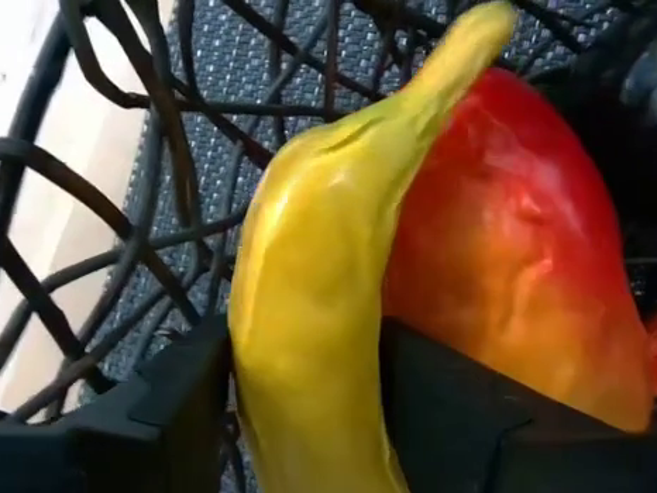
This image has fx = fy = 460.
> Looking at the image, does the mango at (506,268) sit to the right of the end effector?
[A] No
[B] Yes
[B] Yes
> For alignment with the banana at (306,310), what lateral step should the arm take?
Left 0.003 metres
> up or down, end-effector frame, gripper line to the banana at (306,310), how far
Up 0.019 metres
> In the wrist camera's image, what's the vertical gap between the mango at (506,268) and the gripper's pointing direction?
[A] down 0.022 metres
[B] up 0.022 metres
[B] up 0.022 metres
